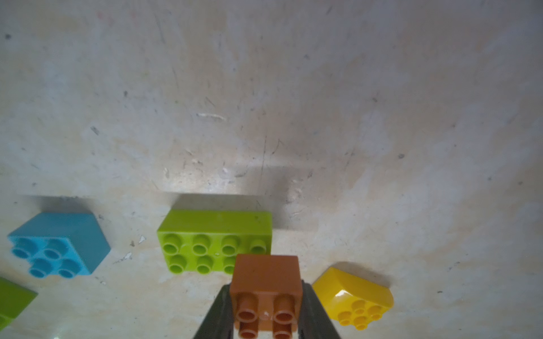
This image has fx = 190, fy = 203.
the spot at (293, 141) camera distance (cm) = 10.0
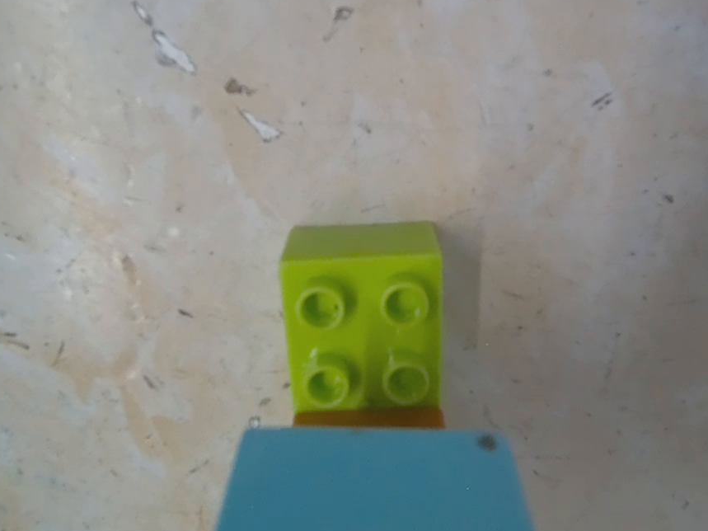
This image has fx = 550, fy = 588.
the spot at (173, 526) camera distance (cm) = 16.1
